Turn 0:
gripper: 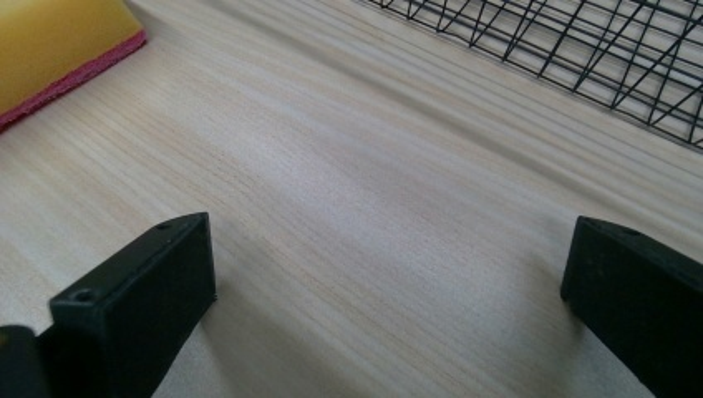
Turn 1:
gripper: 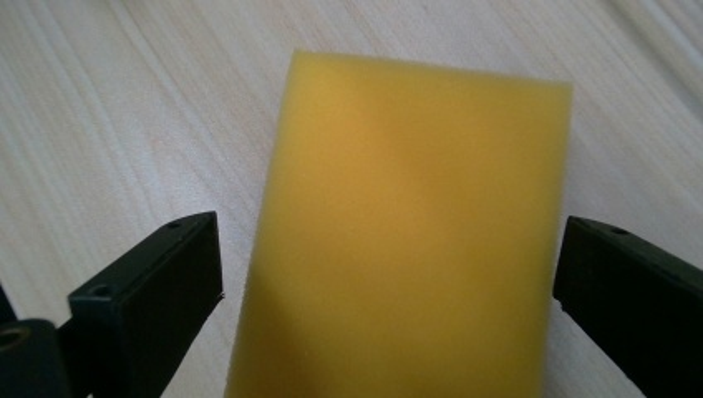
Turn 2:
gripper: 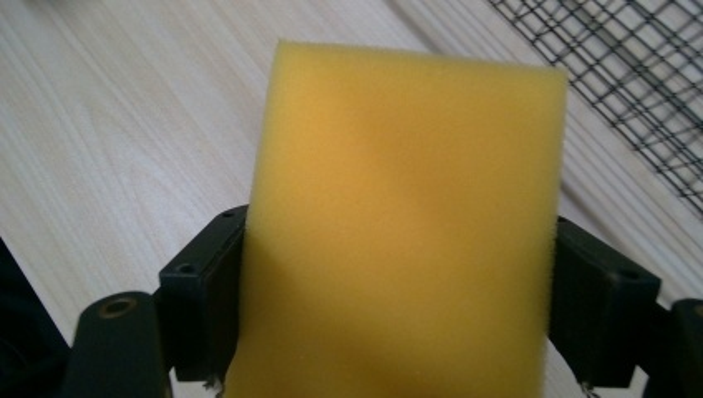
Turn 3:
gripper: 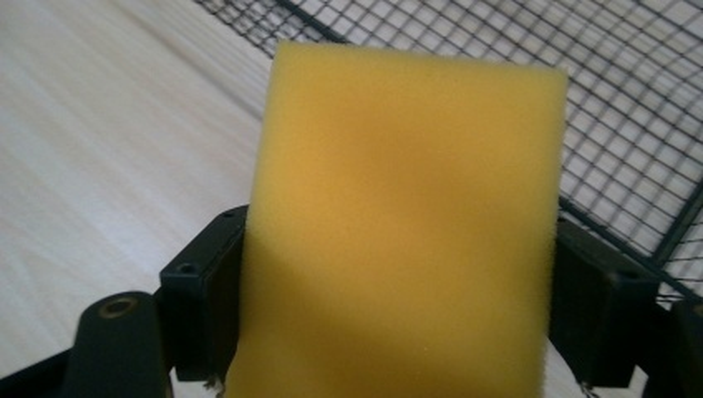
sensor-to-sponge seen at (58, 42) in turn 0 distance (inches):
5
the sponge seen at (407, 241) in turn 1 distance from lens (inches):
3
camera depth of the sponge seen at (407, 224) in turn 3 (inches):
3
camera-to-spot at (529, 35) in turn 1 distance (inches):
5
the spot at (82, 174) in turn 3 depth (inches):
9
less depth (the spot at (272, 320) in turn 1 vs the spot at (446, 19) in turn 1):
spot at (272, 320) in turn 1
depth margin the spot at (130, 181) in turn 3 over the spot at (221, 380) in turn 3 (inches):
6
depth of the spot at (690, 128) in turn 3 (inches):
8
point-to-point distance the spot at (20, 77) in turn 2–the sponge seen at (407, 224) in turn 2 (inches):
9
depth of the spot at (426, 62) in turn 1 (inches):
5
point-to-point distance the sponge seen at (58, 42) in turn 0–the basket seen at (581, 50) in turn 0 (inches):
7
